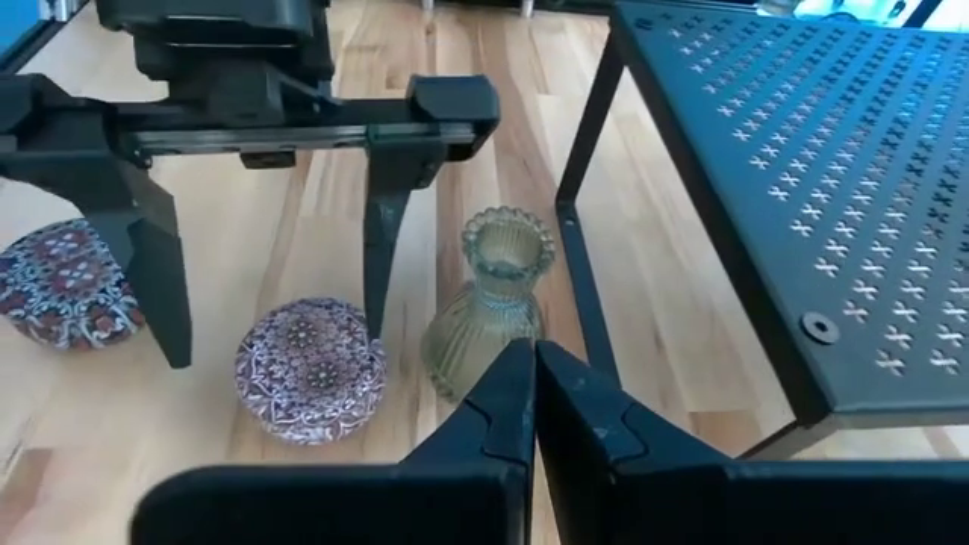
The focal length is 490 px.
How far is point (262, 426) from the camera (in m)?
0.227
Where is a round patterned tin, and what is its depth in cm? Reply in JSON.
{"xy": [311, 365], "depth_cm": 21.0}
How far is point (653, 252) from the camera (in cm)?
32.9
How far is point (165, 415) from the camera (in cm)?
22.4
